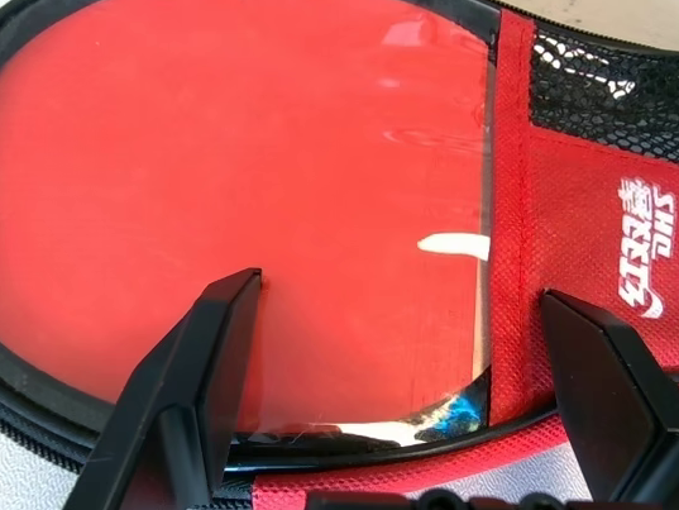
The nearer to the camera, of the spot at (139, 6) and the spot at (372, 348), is the spot at (372, 348).
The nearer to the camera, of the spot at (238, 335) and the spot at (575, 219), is the spot at (238, 335).
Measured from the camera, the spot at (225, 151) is 14.1 cm away.
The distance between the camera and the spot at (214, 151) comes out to 14.1 cm.
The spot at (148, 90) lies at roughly 14.7 cm from the camera.
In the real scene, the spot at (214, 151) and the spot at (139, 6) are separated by 5.5 cm, point to point.
